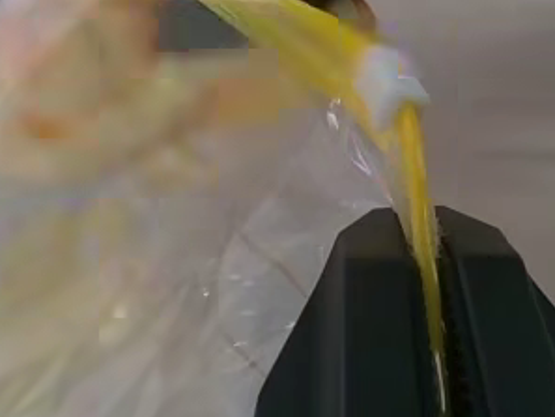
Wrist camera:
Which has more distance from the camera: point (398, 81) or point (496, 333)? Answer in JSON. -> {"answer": "point (398, 81)"}
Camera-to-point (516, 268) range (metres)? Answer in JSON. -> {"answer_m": 0.073}
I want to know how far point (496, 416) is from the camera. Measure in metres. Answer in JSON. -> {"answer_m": 0.061}
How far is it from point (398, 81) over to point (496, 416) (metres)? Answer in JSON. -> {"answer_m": 0.042}
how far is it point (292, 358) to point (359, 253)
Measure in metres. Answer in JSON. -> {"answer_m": 0.014}
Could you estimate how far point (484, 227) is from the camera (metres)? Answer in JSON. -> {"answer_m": 0.080}
